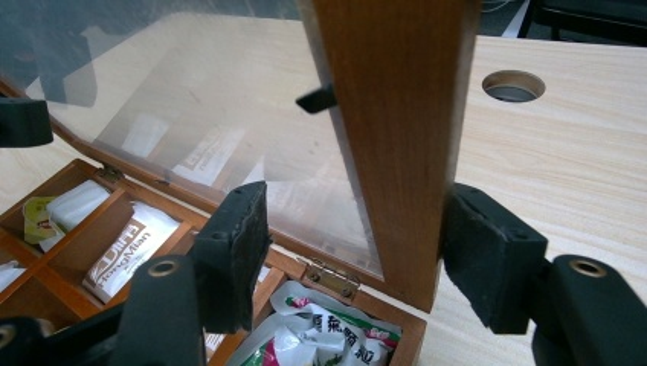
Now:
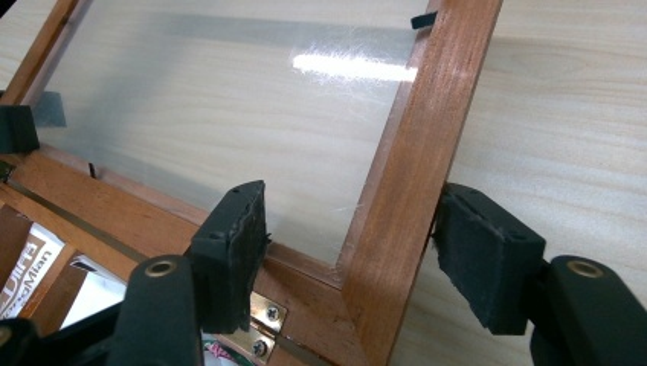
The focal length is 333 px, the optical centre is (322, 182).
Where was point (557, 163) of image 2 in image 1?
[527, 218]
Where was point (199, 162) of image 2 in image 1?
hidden
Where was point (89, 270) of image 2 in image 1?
hidden
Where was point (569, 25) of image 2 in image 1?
[531, 136]
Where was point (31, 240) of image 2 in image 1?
[133, 223]
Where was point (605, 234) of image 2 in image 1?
hidden
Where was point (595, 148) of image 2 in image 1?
[550, 211]
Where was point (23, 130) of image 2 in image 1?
moved
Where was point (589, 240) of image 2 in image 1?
hidden
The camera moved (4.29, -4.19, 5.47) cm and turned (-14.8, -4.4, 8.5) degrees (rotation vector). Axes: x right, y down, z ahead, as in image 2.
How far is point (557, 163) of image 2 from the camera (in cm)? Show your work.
Match in image 1: (527, 218)
Lens distortion: small
With the camera's turn undone = (527, 218) rotated by (14.8, 4.4, -8.5) degrees = (565, 96)
Shift in y = 96 - 163 = -67 px
Pixels from centre = 96 - 182 = -86 px
Depth = (focal length * move down - pixels from centre * move ahead) / shift = (333 * (-4.19) - (-86) * 5.47) / (-67) = (-1395.27 - (-470.42)) / (-67) = -924.85 / (-67) = 13.8 cm
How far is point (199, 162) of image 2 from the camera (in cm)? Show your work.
Match in image 1: hidden, so can't triangulate
Depth: about 20.1 cm
